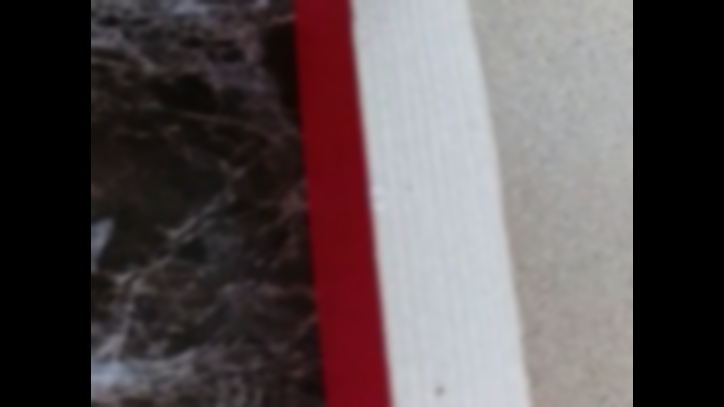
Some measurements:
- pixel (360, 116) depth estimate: 7.0 cm
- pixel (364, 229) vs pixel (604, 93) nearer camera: pixel (364, 229)
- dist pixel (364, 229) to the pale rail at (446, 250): 0.9 cm
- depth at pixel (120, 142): 7.7 cm
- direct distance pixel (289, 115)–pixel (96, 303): 3.4 cm
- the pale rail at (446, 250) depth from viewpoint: 6.9 cm
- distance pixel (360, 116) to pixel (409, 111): 0.6 cm
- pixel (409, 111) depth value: 7.2 cm
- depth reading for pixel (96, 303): 7.1 cm
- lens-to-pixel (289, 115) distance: 8.5 cm
